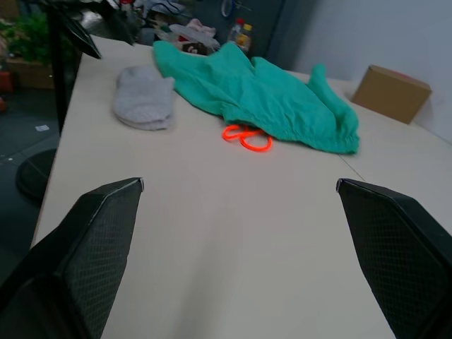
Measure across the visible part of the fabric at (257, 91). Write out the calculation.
True size ~ 35.9 cm
Endpoints: (158, 67), (356, 116)
Apparent size = sqrt((356 - 158)**2 + (116 - 67)**2) = 204 px
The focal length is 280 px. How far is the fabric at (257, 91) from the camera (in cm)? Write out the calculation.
Distance from the camera = focal length * true size / apparent size = 280 * 35.9 / 204 = 49.3 cm
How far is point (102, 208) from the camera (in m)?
0.07
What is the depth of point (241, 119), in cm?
40.0
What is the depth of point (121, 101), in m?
0.36
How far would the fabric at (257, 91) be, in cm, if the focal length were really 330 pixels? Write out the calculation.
Distance from the camera = focal length * true size / apparent size = 330 * 35.9 / 204 = 58.1 cm
